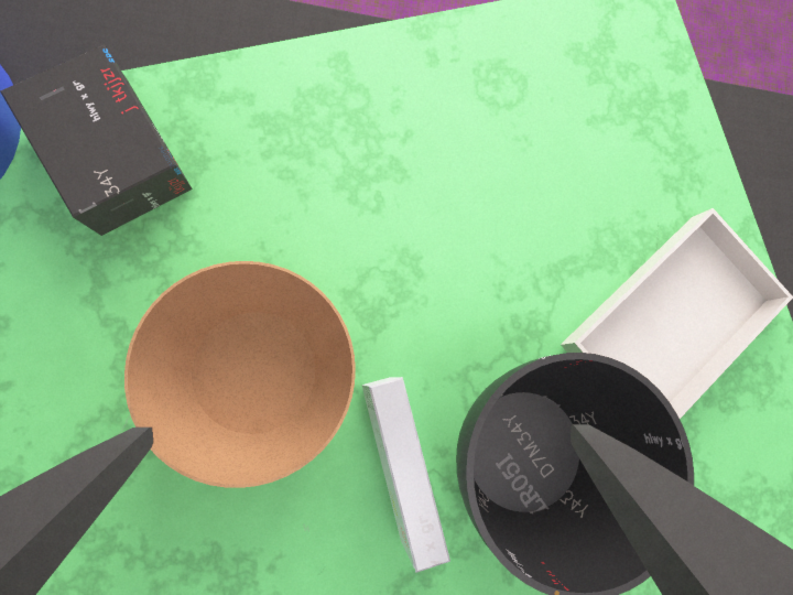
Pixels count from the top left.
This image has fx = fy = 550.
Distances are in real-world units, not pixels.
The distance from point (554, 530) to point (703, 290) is 14.8 cm.
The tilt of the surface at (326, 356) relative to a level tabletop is 58°.
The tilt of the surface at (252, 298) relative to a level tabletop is 58°.
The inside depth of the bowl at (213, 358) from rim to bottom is 3.6 cm.
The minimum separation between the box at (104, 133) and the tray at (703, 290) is 19.7 cm.
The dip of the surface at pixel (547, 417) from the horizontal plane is 0°.
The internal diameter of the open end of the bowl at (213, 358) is 8.6 cm.
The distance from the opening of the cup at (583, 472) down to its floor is 6.2 cm.
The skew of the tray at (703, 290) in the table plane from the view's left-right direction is 42°.
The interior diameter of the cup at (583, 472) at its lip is 8.4 cm.
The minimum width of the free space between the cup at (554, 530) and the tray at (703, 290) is 1.4 cm.
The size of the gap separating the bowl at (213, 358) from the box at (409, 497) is 0.6 cm.
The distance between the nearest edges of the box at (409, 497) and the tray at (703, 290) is 8.8 cm.
